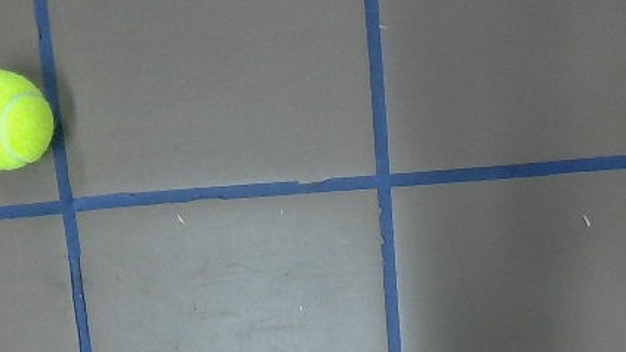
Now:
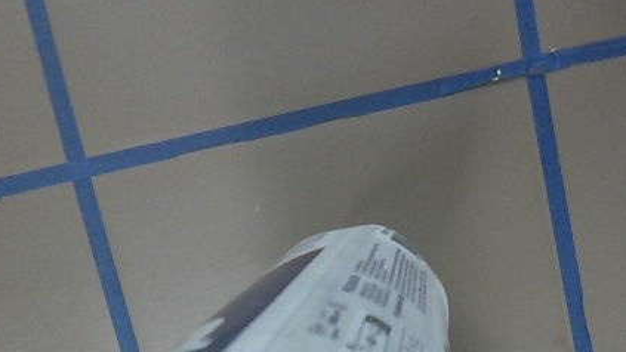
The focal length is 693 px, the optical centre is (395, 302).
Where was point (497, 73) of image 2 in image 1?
out of view
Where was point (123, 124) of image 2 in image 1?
out of view
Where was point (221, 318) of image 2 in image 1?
out of view
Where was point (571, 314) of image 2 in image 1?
out of view
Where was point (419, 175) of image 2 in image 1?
out of view
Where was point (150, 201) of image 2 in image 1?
out of view
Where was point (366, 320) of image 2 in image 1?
out of view
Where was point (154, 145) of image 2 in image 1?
out of view
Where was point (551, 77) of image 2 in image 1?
out of view
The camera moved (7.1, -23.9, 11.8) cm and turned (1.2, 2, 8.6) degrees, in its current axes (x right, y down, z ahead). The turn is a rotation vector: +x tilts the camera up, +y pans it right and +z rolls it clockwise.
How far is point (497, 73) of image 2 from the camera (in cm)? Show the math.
In image 1: out of view, so can't triangulate
Estimated depth ≈ 37.0 cm
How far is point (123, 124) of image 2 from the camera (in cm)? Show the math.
In image 1: out of view, so can't triangulate
Estimated depth ≈ 36.7 cm
